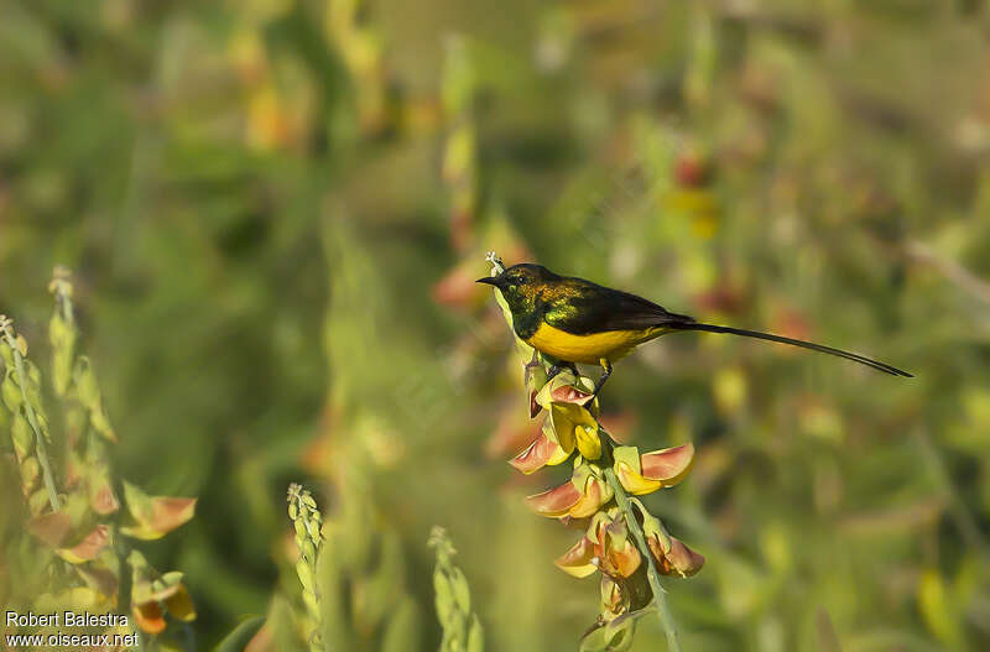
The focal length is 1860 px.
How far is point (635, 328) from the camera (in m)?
0.731
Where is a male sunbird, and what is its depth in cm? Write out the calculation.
Position in the image: (608, 319)
Edges: (482, 282), (908, 375)
Size in the image = sqrt((908 - 482)**2 + (375 - 282)**2) = 436 px
Actual size ~ 17.0 cm
Distance from the camera = focal length * actual size / size in the image = 1860 * 17.0 / 436 = 72.5 cm
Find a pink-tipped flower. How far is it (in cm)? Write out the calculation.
Position in the image: (652, 468)
Edges: (615, 473), (693, 460)
Size in the image = sqrt((693 - 615)**2 + (473 - 460)**2) = 79 px
Actual size ~ 2.8 cm
Distance from the camera = focal length * actual size / size in the image = 1860 * 2.8 / 79 = 65.9 cm
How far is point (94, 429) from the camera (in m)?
0.626
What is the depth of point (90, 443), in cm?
61.6
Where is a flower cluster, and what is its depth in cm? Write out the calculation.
Position in the image: (602, 493)
Edges: (494, 259), (650, 596)
Size in the image = sqrt((650 - 494)**2 + (596 - 259)**2) = 371 px
Actual size ~ 13.1 cm
Distance from the camera = focal length * actual size / size in the image = 1860 * 13.1 / 371 = 65.7 cm
